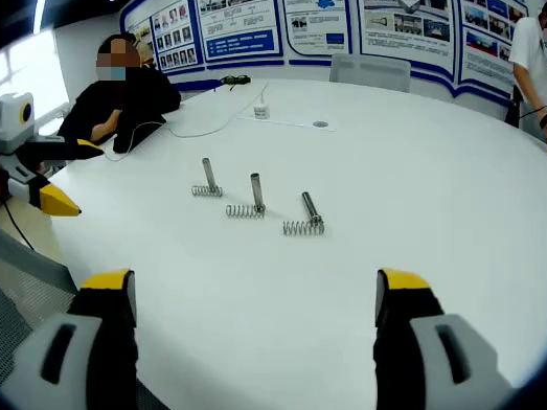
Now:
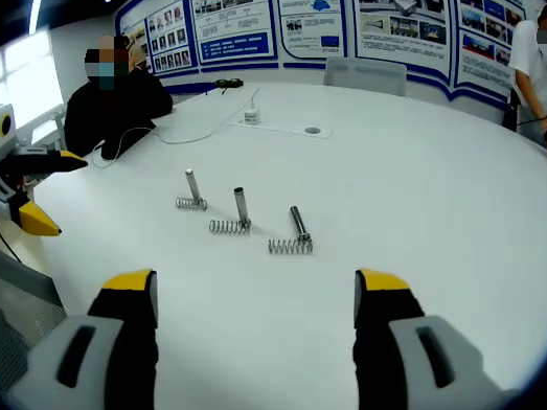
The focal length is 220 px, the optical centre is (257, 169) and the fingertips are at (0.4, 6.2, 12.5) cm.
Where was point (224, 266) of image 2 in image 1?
[240, 246]
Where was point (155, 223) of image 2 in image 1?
[171, 209]
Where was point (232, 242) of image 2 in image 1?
[247, 225]
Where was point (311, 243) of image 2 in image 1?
[322, 224]
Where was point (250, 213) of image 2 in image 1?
[264, 198]
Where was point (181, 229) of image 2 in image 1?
[196, 215]
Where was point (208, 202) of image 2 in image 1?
[223, 189]
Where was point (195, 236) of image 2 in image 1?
[210, 221]
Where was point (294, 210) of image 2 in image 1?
[305, 195]
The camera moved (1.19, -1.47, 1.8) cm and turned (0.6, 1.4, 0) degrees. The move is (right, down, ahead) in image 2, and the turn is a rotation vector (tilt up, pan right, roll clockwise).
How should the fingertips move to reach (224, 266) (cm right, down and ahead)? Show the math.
In image 1: (240, 246)
Lens distortion: too large to triangulate
Depth by eye ≈ 23.3 cm
Right of the camera ≈ -3.7 cm
Down from the camera ≈ 11.0 cm
From the fingertips = (right, down, depth) - fingertips = (-3.7, 11.0, 23.3) - (0.4, 6.2, 12.5) = (-4.1, 4.8, 10.8) cm
Would closing now pinch that exact spot? no
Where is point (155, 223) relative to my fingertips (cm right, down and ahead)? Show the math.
In image 1: (171, 209)
Lens distortion: too large to triangulate
Depth by eye ≈ 30.2 cm
Right of the camera ≈ -15.4 cm
Down from the camera ≈ 8.1 cm
From the fingertips = (right, down, depth) - fingertips = (-15.4, 8.1, 30.2) - (0.4, 6.2, 12.5) = (-15.8, 1.9, 17.7) cm
Would closing now pinch that exact spot? no
